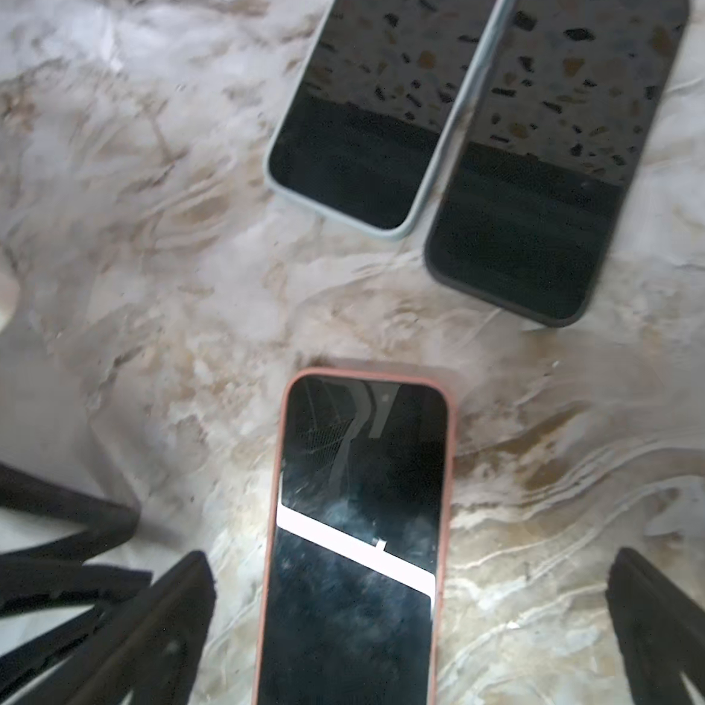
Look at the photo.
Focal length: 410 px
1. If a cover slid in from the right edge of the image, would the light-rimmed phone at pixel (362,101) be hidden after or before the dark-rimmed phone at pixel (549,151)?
After.
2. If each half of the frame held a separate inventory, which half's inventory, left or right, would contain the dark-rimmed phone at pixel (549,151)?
Right.
